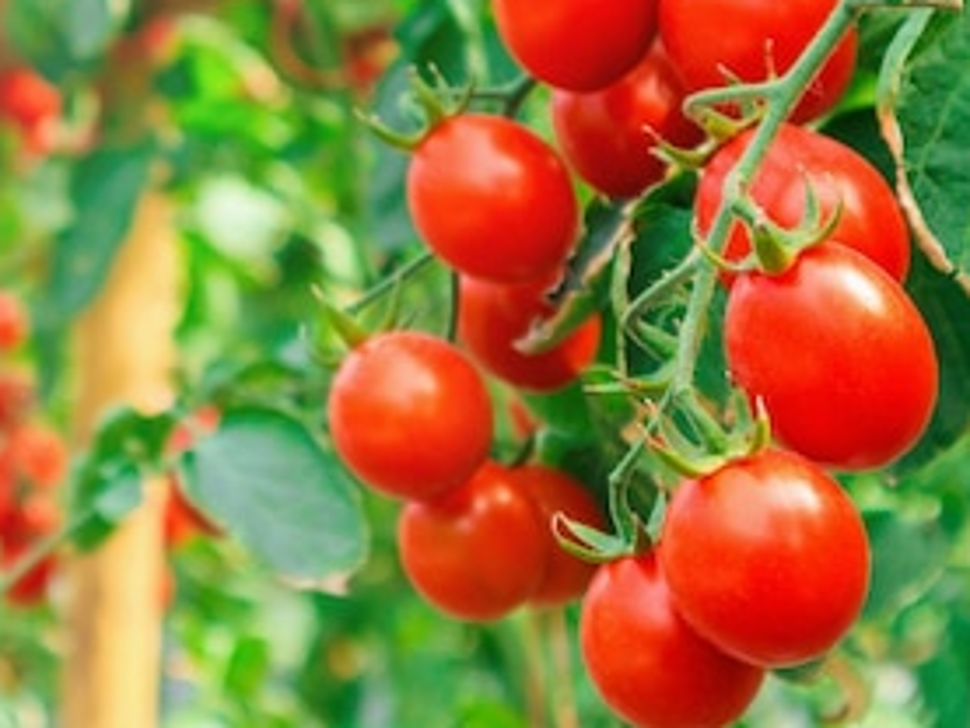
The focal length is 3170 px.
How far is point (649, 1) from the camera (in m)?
0.592
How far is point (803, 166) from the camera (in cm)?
54.0
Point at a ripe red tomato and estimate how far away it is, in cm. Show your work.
Location: (835, 358)
Opposite edges: (758, 274), (912, 446)
Apparent size = sqrt((912 - 758)**2 + (446 - 274)**2) = 231 px
Actual size ~ 3.8 cm
Distance = focal length * actual size / apparent size = 3170 * 3.8 / 231 = 52.1 cm
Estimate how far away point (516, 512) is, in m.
0.660
